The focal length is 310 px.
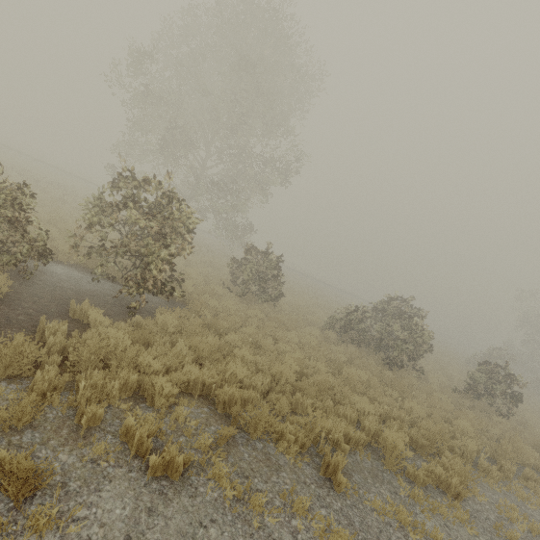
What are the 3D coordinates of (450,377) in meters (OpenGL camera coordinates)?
(10.32, -6.20, -17.65)

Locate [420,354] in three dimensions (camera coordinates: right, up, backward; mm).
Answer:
(6731, -3812, -13801)

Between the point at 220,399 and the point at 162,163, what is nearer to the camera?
the point at 220,399

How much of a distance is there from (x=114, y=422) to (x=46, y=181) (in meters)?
22.6

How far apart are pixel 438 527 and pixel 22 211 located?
32.1 ft

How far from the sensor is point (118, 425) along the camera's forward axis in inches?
164

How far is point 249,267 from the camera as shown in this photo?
13.8 m

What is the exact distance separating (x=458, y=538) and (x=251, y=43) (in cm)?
2470

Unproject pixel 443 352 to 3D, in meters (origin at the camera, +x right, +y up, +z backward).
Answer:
(15.62, -7.49, -27.77)

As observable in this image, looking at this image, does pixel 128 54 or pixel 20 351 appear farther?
pixel 128 54

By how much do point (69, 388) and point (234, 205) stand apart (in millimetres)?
19563

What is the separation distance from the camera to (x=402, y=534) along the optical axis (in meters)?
4.53

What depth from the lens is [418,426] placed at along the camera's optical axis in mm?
8399

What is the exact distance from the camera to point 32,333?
18.4ft

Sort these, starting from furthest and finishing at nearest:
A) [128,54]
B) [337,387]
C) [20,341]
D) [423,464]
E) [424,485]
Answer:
[128,54]
[337,387]
[423,464]
[424,485]
[20,341]

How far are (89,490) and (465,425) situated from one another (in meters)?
10.4

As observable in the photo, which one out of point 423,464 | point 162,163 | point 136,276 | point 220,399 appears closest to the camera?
point 220,399

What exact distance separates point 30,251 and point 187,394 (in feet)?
17.0

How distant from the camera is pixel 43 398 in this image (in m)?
3.98

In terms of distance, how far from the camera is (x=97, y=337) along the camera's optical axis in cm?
566

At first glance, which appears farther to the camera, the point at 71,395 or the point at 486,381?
the point at 486,381

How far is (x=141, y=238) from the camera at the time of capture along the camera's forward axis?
30.1 ft

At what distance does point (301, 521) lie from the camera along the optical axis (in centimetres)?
397
